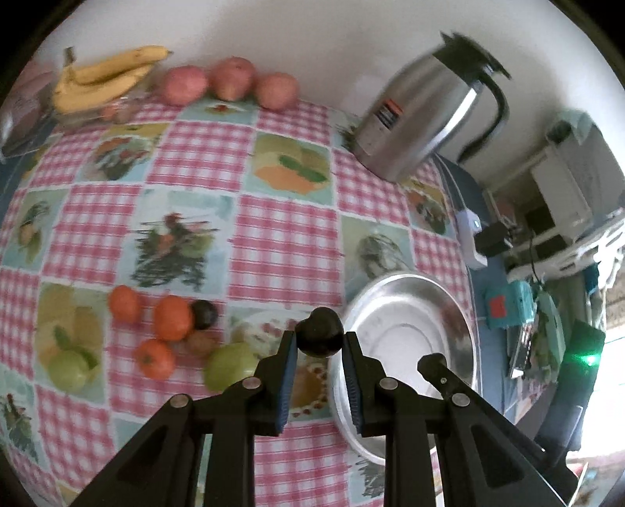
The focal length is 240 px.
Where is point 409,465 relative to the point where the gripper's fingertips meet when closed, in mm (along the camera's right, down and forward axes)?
(22, 11, -90)

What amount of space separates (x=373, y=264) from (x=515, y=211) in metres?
0.62

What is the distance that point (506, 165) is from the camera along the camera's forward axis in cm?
47.2

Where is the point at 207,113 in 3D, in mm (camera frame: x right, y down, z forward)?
(-167, -246, 278)

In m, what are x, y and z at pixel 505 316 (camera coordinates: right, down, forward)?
(0.337, 0.074, 0.327)

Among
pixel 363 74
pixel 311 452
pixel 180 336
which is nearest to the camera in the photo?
pixel 180 336

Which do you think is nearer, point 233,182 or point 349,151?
point 233,182

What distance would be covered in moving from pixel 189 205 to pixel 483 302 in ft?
1.62

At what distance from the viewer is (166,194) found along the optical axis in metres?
0.22

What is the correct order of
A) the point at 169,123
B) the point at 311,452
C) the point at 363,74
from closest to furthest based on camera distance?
the point at 311,452 < the point at 169,123 < the point at 363,74

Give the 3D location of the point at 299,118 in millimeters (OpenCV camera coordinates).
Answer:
(-28, -261, 339)

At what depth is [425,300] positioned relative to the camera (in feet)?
0.98

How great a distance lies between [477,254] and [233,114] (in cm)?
47.2

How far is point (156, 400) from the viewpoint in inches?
6.42

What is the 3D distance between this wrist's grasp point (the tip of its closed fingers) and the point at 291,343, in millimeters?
24

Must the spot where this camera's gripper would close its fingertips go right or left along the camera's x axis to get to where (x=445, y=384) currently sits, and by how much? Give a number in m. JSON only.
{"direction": "right", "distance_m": 0.099}

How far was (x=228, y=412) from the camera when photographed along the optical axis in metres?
0.06

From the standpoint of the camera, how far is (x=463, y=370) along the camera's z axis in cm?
28.0

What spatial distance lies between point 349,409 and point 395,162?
13.57 inches

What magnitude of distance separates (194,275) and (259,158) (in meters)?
0.17

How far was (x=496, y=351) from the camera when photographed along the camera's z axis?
1.170ft

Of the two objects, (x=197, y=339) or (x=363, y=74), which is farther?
(x=363, y=74)

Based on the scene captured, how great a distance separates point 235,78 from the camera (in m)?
0.26

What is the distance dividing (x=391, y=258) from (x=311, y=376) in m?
0.18

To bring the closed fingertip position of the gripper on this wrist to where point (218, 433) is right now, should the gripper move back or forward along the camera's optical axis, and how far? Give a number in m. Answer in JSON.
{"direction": "back", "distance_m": 0.080}

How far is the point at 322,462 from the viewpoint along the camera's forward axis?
7.74 inches

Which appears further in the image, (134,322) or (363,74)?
(363,74)
